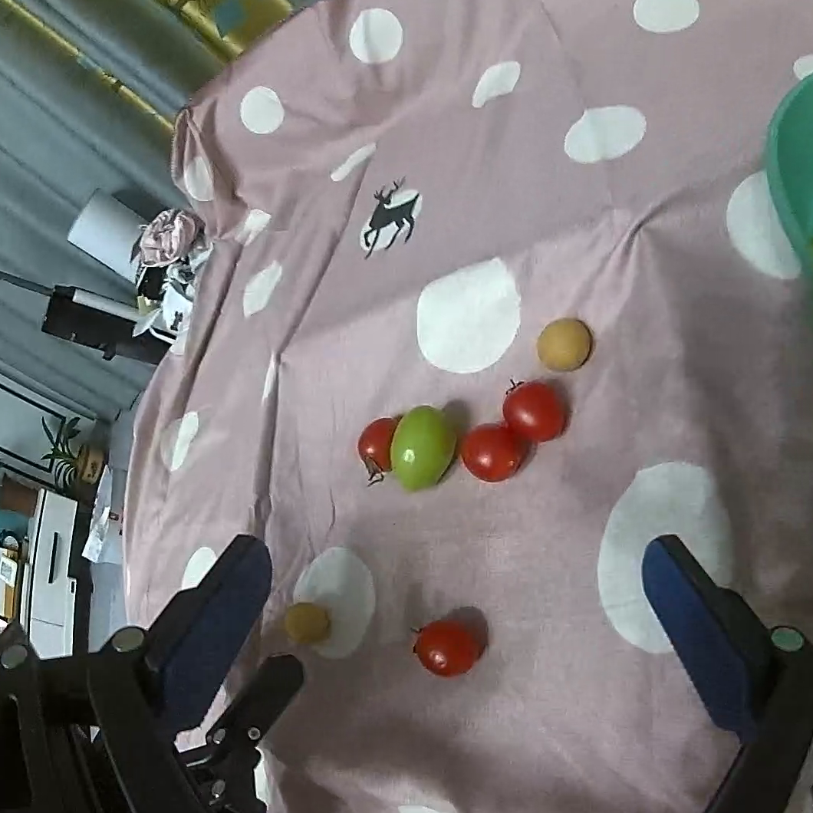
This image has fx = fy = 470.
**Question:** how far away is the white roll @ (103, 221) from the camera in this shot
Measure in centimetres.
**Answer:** approximately 85.8 cm

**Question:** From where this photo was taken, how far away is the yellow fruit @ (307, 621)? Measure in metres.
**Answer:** approximately 0.250 m

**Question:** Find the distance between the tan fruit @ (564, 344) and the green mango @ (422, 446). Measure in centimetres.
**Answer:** approximately 8.8 cm

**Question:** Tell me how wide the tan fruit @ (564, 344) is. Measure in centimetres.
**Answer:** approximately 3.0 cm

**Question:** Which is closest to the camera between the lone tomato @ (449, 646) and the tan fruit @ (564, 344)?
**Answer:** the lone tomato

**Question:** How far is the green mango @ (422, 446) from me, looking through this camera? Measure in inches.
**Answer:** approximately 9.5 in

